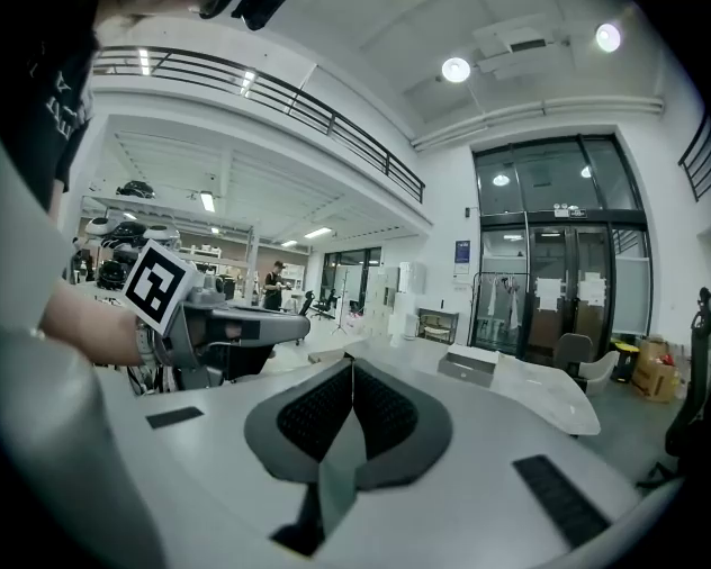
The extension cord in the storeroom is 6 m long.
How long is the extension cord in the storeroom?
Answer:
6 m
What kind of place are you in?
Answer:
A workshop or lab with a high ceiling
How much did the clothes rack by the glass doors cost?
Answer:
I can't tell from the photo
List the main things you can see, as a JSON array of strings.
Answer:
["gripper", "black-and-white marker", "table", "chairs", "cardboard boxes", "clothes rack", "glass doors", "railing", "ceiling lights", "people"]
What is the distance between the camera and the point at (408,133), in metres? Reply in plain English.
Answer:
Along the camera's viewing axis, the point at (408,133) is 3.22 m out.
Which one is less deep in the scene, the point at (466,147) or the box near (470,363)? Reply in plain English.
Answer:
From the camera's viewpoint, the closer of the point at (466,147) and the box near (470,363) is the box near (470,363).
